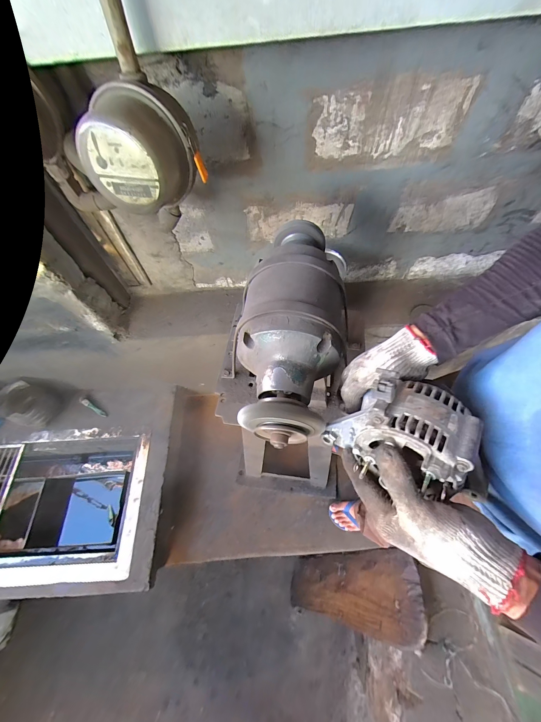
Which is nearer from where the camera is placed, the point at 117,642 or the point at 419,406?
the point at 419,406

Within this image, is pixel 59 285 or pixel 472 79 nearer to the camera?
pixel 472 79

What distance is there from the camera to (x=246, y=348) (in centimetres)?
39.4

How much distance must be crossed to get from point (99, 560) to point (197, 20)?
4.787ft

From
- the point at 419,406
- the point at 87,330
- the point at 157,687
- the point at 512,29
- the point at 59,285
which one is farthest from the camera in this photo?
the point at 157,687

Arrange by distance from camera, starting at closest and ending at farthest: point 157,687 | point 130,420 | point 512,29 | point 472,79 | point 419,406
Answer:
point 419,406
point 512,29
point 472,79
point 130,420
point 157,687

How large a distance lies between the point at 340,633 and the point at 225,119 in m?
2.289

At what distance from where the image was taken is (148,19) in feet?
1.316

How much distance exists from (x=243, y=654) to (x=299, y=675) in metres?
0.309

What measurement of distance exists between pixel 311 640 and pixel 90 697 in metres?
1.175

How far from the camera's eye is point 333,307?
0.564m

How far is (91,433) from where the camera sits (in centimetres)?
121.5

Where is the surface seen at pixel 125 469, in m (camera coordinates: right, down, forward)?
(-0.681, 0.510, 1.290)

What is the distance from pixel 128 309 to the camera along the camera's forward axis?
1.001 m

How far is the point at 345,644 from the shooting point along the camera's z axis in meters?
1.513

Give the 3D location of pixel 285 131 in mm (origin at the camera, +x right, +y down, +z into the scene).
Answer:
(34, -506, 603)

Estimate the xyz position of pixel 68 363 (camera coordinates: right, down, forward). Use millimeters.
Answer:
(-802, 10, 1089)

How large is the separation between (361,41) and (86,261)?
82.8 centimetres

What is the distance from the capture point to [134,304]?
0.997 m

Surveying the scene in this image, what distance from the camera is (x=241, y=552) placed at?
1.084m

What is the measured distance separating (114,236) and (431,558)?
3.160ft

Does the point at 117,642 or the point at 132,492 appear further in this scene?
the point at 117,642

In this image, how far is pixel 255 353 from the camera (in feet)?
1.270
